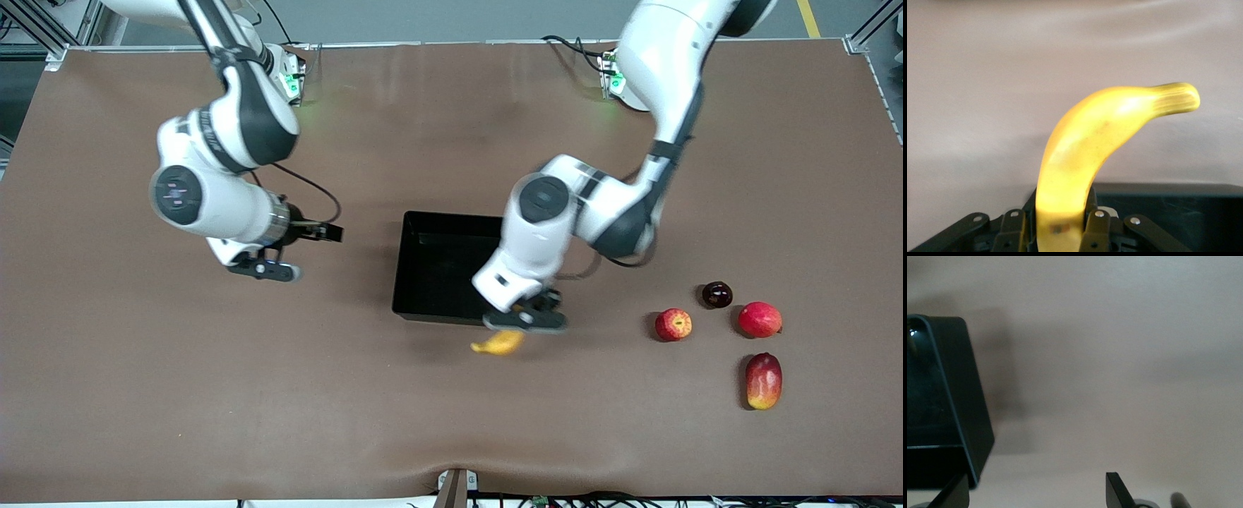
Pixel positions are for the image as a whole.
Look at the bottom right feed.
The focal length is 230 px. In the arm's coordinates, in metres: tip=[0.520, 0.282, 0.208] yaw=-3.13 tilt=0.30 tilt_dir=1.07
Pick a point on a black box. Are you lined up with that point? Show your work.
Black box: pixel (948, 384)
Where the gripper would land: (1064, 382)
Error right in the picture ≈ -0.117 m
Error up in the picture ≈ 0.030 m
Picture right, in the arm's axes = (cos(yaw), sin(yaw)) = (cos(-3.13), sin(-3.13)) = (-1.000, -0.012)
Picture up, in the arm's axes = (-sin(yaw), cos(yaw)) = (0.012, -1.000)
Move = error right × picture right + error up × picture up = -0.117 × (-1.000, -0.012) + 0.030 × (0.012, -1.000) = (0.117, -0.029) m
Target = tip + move = (0.520, 0.282) + (0.117, -0.029) = (0.637, 0.253) m
Length of the move = √(0.117² + (-0.029)²) = 0.121 m
Lined up (within 0.02 m)? 0.121 ≥ 0.02, so no
